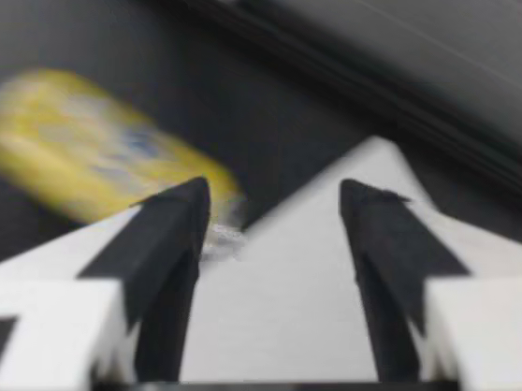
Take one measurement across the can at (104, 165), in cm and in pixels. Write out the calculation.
True size ≈ 6.8 cm
Endpoints: (72, 218), (138, 111)
Apparent size = sqrt((138 - 72)^2 + (218 - 111)^2) = 126 px
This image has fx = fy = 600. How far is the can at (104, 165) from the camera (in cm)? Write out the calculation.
Depth = focal length * true size / apparent size = 600 * 6.8 / 126 = 32.4 cm
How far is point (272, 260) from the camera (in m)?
0.34
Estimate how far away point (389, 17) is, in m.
0.39
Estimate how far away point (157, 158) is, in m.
0.30
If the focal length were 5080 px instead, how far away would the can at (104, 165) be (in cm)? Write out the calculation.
Depth = focal length * true size / apparent size = 5080 * 6.8 / 126 = 274.2 cm
